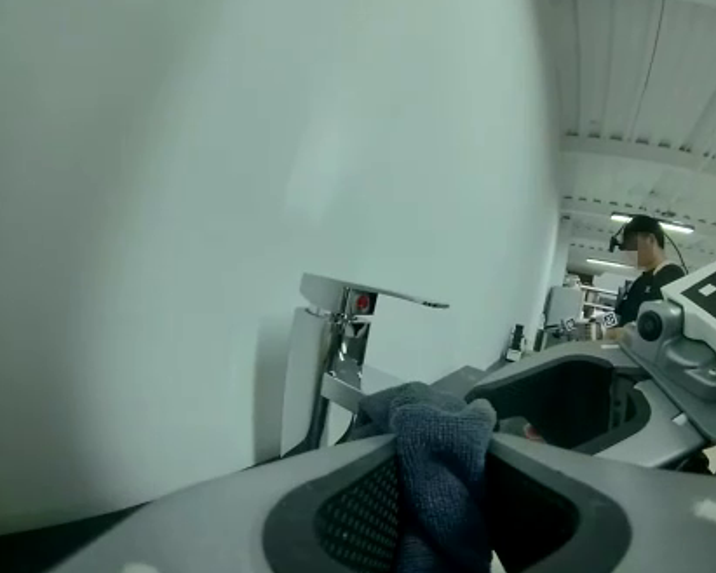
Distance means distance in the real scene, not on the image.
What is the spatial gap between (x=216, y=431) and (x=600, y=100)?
3.200 meters

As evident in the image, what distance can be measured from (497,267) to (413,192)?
22.22 inches

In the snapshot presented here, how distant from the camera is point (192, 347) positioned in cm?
17.6

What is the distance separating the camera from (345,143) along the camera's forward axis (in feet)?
0.829

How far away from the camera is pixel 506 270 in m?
0.876

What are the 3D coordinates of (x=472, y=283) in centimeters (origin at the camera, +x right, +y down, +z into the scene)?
(28.0, -1.2, 60.4)

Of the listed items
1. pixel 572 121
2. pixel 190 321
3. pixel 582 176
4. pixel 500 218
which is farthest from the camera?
pixel 582 176

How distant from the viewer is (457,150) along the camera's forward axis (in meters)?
0.428

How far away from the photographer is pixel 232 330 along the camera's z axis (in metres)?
0.199

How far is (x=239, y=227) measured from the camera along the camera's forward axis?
0.638 ft

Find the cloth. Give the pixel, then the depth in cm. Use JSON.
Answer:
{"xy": [441, 493], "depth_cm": 7.5}

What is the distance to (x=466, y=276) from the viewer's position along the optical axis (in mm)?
561

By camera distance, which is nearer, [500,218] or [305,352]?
[305,352]

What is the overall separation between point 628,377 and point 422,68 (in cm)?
42.8

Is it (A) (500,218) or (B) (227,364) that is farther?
(A) (500,218)

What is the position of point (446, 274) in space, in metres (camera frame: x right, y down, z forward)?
(0.166, -0.025, 0.480)

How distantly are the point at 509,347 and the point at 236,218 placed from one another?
130.2cm

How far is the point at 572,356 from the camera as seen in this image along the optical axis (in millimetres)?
118
